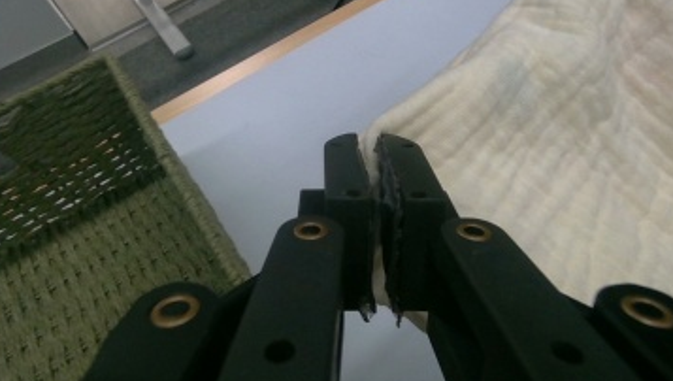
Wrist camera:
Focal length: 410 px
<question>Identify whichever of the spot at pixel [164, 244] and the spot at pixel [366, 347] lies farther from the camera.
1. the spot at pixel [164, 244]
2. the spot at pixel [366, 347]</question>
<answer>1</answer>
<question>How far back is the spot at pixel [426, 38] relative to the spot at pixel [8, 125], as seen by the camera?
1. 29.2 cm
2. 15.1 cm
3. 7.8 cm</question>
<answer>2</answer>
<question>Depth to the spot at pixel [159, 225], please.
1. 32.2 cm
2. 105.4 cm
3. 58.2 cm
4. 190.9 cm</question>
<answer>1</answer>
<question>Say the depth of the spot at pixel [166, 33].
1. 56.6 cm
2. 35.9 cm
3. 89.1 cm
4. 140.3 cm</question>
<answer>4</answer>
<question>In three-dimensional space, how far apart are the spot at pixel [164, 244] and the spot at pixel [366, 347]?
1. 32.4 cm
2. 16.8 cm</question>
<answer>2</answer>
